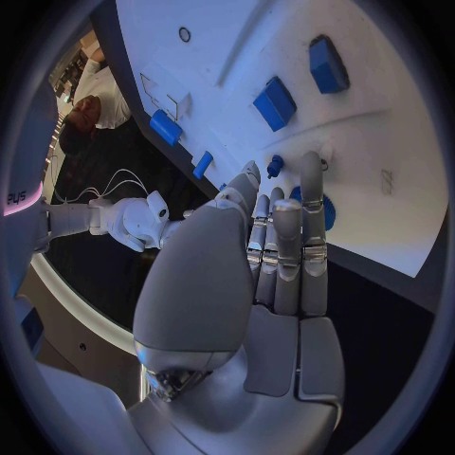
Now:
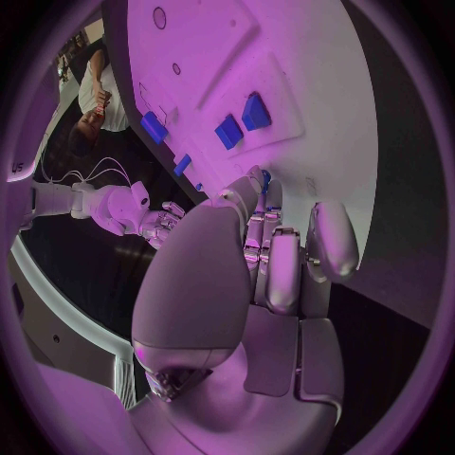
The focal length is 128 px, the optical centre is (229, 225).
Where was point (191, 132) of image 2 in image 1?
[211, 121]
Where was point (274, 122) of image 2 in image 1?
[353, 85]
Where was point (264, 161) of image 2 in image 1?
[325, 147]
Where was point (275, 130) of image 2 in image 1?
[353, 98]
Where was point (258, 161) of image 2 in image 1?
[314, 147]
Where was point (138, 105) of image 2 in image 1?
[145, 105]
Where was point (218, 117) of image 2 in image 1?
[254, 86]
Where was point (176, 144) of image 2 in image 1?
[193, 142]
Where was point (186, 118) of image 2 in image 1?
[203, 103]
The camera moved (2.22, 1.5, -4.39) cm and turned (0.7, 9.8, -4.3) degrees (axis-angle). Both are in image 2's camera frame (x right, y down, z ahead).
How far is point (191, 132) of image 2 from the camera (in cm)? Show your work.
Same point in image 1: (211, 121)
Lens distortion: too large to triangulate
Depth by eye ~ 17.7 cm
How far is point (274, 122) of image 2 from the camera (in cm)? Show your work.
Same point in image 1: (353, 85)
Lens distortion: too large to triangulate
Depth by eye ~ 8.3 cm
